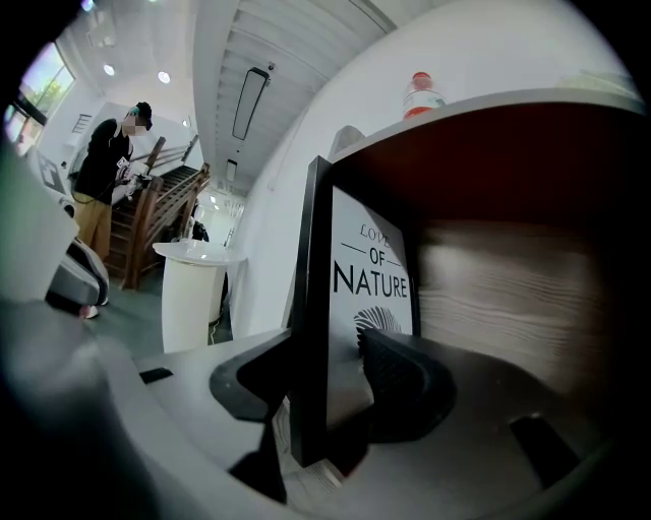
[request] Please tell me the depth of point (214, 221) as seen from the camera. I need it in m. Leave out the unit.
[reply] 3.687
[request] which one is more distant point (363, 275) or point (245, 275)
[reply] point (245, 275)
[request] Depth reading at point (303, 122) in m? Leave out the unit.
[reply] 0.962
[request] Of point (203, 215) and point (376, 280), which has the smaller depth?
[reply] point (376, 280)
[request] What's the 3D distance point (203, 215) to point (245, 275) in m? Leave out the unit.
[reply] 3.875
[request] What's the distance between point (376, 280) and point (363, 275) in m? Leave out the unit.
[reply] 0.015
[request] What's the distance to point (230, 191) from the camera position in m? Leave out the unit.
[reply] 3.714
